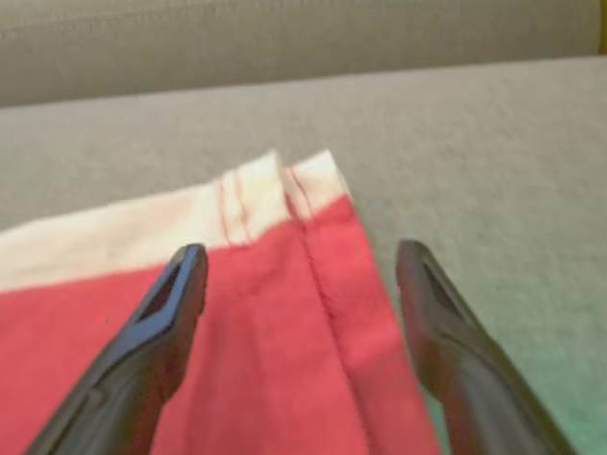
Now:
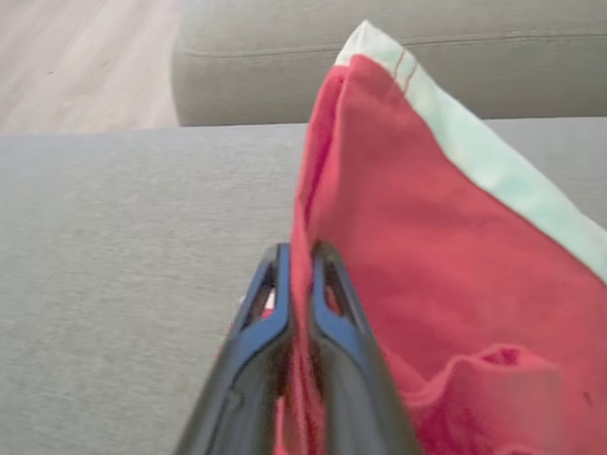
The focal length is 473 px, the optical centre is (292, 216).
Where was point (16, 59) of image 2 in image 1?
out of view
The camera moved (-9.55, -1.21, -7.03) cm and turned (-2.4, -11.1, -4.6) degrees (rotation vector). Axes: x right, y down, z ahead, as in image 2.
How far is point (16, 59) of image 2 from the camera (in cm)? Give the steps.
Same point in image 1: out of view, so can't triangulate
Depth ~ 132.2 cm
